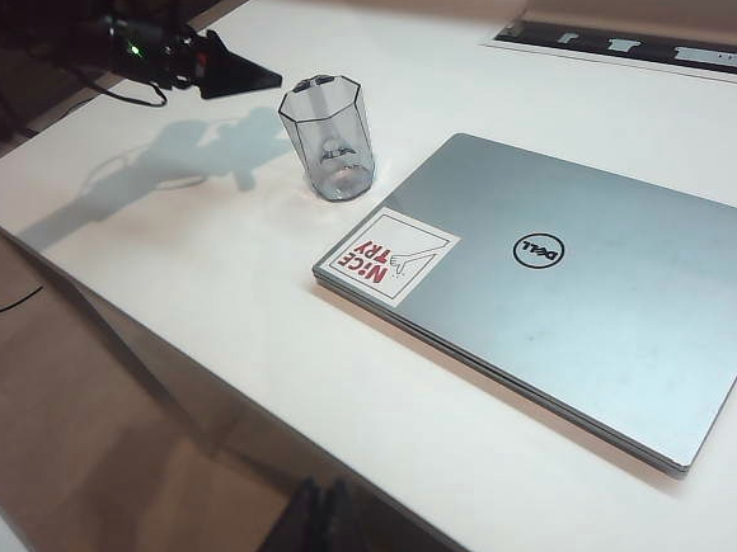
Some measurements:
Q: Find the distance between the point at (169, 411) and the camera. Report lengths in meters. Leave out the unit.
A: 1.468
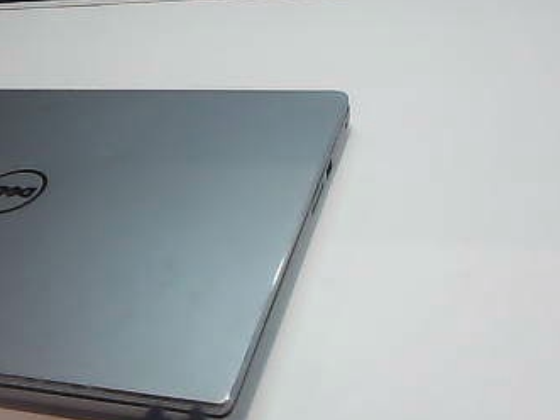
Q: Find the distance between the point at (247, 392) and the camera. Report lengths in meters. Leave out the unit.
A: 0.298
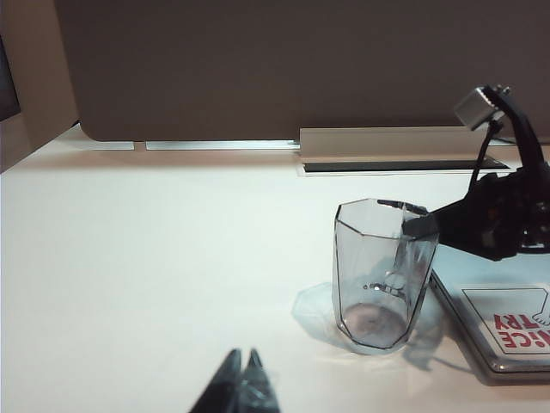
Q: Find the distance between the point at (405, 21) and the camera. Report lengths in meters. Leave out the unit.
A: 0.687
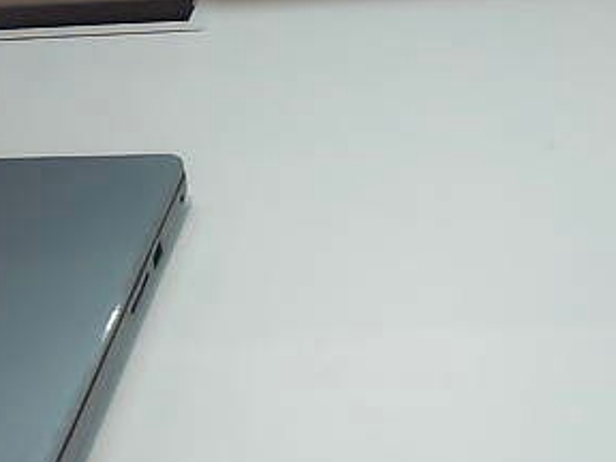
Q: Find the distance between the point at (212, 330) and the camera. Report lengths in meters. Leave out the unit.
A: 0.357
